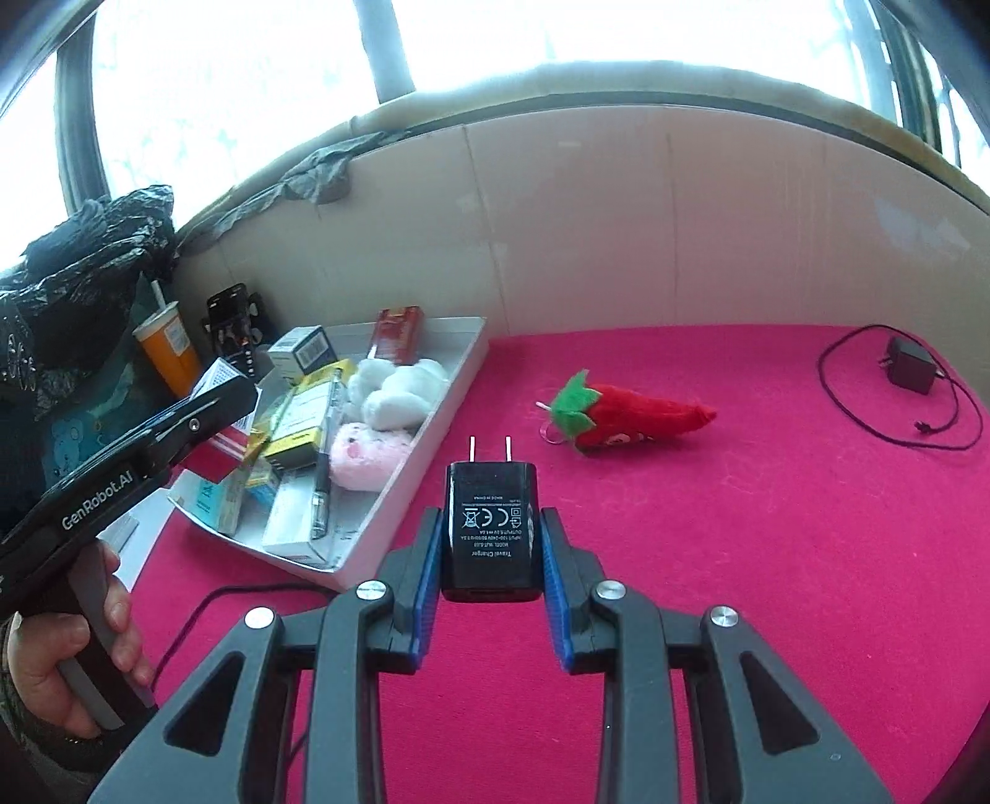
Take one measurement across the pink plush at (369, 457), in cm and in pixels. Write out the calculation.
True size ~ 4.5 cm
Edge pixels: (363, 491), (374, 431)
Apparent size = sqrt((374 - 363)**2 + (491 - 431)**2) = 61 px
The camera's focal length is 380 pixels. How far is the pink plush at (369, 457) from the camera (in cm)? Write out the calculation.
Depth = focal length * true size / apparent size = 380 * 4.5 / 61 = 28.0 cm
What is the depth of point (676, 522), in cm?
21.7
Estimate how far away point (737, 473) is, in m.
0.230
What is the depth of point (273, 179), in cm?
36.1
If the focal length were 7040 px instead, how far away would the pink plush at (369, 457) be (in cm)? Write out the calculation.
Depth = focal length * true size / apparent size = 7040 * 4.5 / 61 = 519.3 cm
